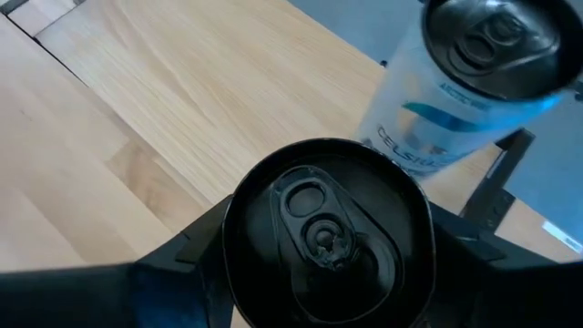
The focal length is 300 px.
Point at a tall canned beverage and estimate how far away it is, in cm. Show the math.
Pixel: (486, 62)
Endpoints: (407, 34), (532, 117)
Apparent size = √((532 - 407)² + (117 - 34)²) = 150 px
Actual size ≈ 4.8 cm
Depth = focal length × actual size / apparent size = 300 × 4.8 / 150 = 9.6 cm
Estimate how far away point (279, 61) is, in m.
0.276
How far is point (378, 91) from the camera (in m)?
0.139
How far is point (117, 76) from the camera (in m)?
0.271
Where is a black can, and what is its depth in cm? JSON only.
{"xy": [329, 244], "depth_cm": 7.1}
